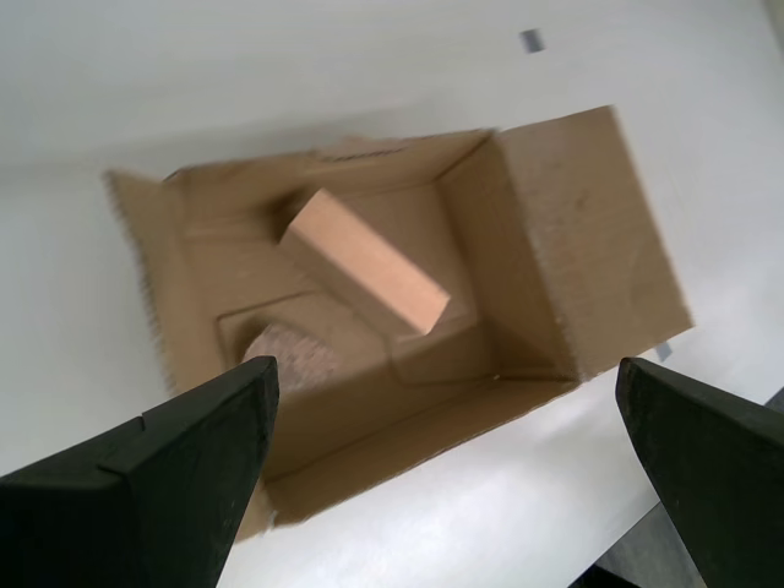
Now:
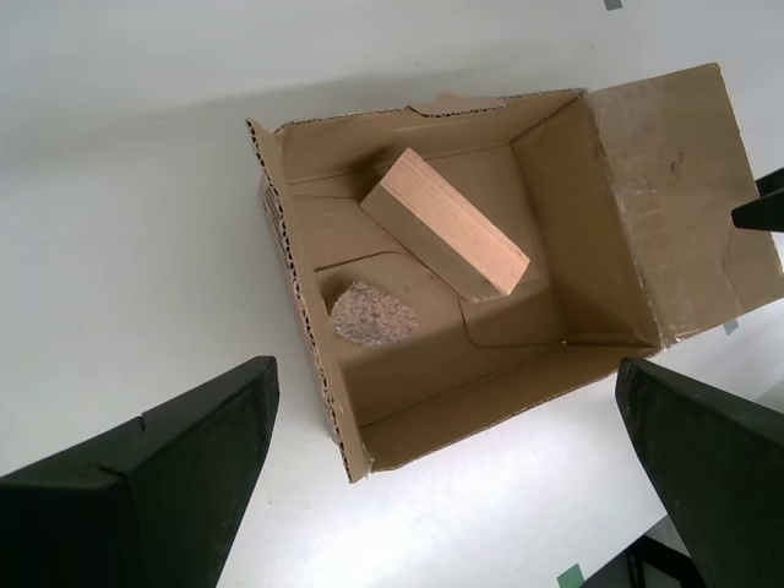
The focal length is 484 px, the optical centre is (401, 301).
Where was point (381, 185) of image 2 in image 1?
[294, 227]
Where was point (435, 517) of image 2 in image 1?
[365, 567]
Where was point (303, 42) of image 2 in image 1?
[218, 85]
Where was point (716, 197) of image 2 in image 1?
[620, 232]
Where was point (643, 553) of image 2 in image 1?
[595, 583]
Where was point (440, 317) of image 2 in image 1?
[365, 357]
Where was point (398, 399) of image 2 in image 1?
[322, 445]
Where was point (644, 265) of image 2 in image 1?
[560, 299]
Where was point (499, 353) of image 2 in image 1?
[428, 391]
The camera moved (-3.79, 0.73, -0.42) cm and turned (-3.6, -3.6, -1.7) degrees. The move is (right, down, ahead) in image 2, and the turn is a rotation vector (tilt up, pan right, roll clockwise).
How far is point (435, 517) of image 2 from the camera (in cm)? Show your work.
Match in image 1: (365, 567)
Lens distortion: small
Corrected for the turn = (365, 567) rotated by (3.6, 3.6, 1.7) degrees = (389, 527)
Disparity in x = 389 - 435 = -46 px
Pixels from centre = 389 - 401 = -12 px
Depth = (focal length * move right - pixels from centre * move ahead) / disparity = (484 * (-3.79) - (-12) * (-0.42)) / (-46) = (-1834.36 - 5.04) / (-46) = -1839.4 / (-46) = 40.0 cm
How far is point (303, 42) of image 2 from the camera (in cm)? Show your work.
Match in image 1: (218, 85)
Lens distortion: small
Corrected for the turn = (218, 85) rotated by (3.6, 3.6, 1.7) degrees = (254, 48)
Disparity in x = 254 - 303 = -49 px
Pixels from centre = 254 - 401 = -147 px
Depth = (focal length * move right - pixels from centre * move ahead) / disparity = (484 * (-3.79) - (-147) * (-0.42)) / (-49) = (-1834.36 - 61.74) / (-49) = -1896.1 / (-49) = 38.7 cm
